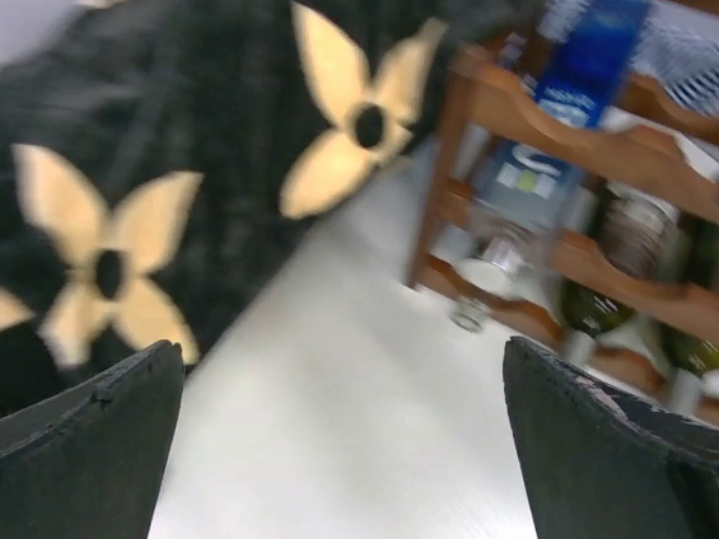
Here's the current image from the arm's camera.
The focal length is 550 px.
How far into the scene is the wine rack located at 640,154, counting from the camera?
It's about 319 mm away.
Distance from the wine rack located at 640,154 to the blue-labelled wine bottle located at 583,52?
Estimated: 221 mm.
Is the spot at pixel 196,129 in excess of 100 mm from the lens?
yes
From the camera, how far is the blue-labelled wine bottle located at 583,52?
496 mm.
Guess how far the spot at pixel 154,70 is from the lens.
Approximately 347 mm.
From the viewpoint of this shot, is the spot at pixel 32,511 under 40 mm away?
no
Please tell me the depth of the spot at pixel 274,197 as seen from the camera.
It's about 385 mm away.
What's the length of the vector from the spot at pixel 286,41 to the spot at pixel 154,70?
It comes to 86 mm.
